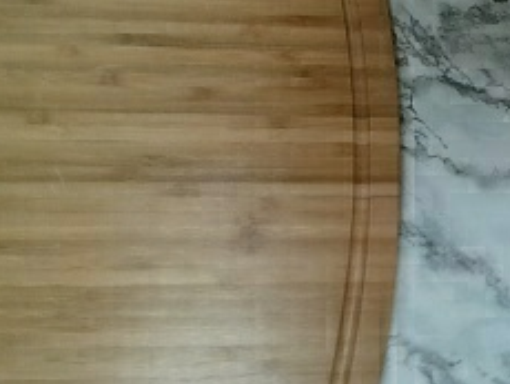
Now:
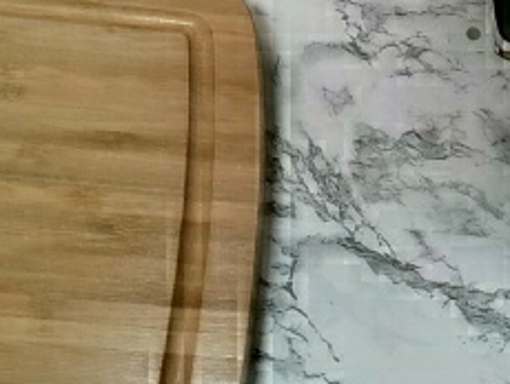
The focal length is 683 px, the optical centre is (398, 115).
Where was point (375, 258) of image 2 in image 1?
[461, 87]
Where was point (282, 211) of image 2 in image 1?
[400, 62]
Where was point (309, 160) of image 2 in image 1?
[412, 29]
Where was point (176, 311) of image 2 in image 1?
[356, 119]
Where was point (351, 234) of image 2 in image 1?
[444, 73]
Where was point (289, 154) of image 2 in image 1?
[398, 26]
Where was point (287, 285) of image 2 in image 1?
[410, 106]
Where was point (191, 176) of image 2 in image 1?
[350, 40]
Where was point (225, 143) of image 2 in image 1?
[366, 18]
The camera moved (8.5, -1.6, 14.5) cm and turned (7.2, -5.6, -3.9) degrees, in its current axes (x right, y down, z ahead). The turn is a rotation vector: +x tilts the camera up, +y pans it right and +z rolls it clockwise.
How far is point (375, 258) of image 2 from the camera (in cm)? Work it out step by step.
Match in image 1: (461, 87)
Lens distortion: small
With the camera's turn undone = (461, 87) rotated by (-7.2, 5.6, 3.9) degrees = (528, 180)
Parallax in x = 528 - 375 = 153 px
Pixels from centre = 528 - 398 = 130 px
Depth = (focal length * move right - pixels from centre * move ahead) / parallax = (683 * 8.5 - 130 * 14.5) / 153 = (5805.5 - 1885) / 153 = 3920.5 / 153 = 25.6 cm
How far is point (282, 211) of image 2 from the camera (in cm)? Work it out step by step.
Match in image 1: (400, 62)
Lens distortion: small
With the camera's turn undone = (400, 62) rotated by (-7.2, 5.6, 3.9) degrees = (468, 150)
Parallax in x = 468 - 282 = 186 px
Pixels from centre = 468 - 398 = 70 px
Depth = (focal length * move right - pixels from centre * move ahead) / parallax = (683 * 8.5 - 70 * 14.5) / 186 = (5805.5 - 1015) / 186 = 4790.5 / 186 = 25.8 cm
